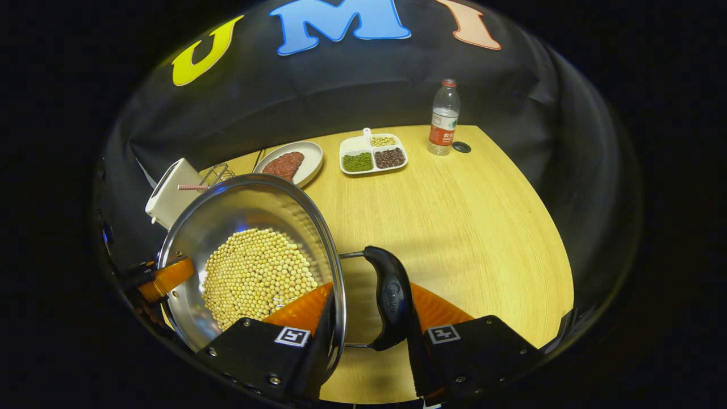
the desk at (454, 216) observed depth (cm)	30.7
lens-to-spot at pixel (253, 249) distance (cm)	19.1
estimated depth of the spot at pixel (468, 290) (cm)	22.0
point-to-point distance the spot at pixel (468, 290)–the desk at (454, 216) (cm)	15.4
